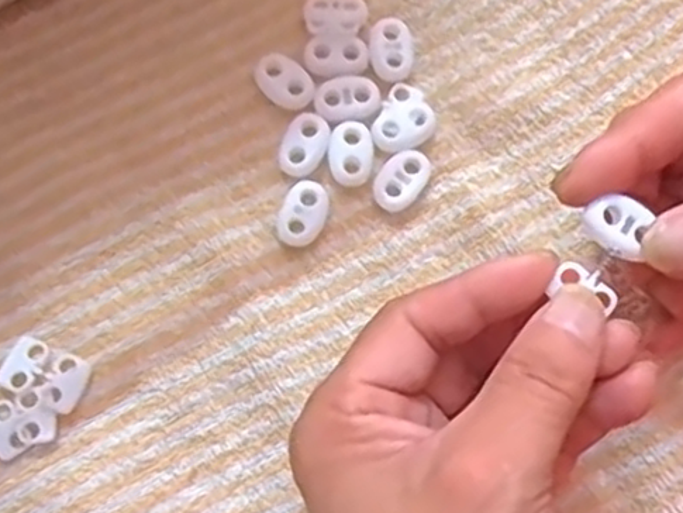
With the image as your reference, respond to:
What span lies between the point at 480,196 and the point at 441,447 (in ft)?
0.346

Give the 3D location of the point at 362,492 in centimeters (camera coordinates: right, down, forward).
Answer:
(0.5, 5.9, 21.4)

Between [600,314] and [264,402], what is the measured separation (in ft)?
0.356

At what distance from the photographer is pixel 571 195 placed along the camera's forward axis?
0.241 metres

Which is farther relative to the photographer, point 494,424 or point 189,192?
point 189,192

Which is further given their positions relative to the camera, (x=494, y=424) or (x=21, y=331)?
(x=21, y=331)

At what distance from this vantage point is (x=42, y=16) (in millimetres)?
299

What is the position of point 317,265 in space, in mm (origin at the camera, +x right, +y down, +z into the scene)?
(-8, 3, 288)

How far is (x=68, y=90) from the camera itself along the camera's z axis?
0.294m

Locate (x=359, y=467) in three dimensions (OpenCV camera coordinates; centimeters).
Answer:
(0.5, 5.3, 21.8)

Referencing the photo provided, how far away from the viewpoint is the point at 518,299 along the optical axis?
0.235 meters

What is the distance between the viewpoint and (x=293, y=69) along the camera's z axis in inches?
11.57

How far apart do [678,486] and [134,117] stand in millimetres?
214

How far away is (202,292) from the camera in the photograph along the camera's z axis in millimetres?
284

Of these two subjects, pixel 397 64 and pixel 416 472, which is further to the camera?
pixel 397 64

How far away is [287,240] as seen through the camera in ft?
0.931

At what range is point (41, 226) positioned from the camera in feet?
0.935

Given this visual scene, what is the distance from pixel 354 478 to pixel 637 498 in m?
0.108

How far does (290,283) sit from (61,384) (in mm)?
81

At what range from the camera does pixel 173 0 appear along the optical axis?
0.305m

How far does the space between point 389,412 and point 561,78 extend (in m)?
0.143
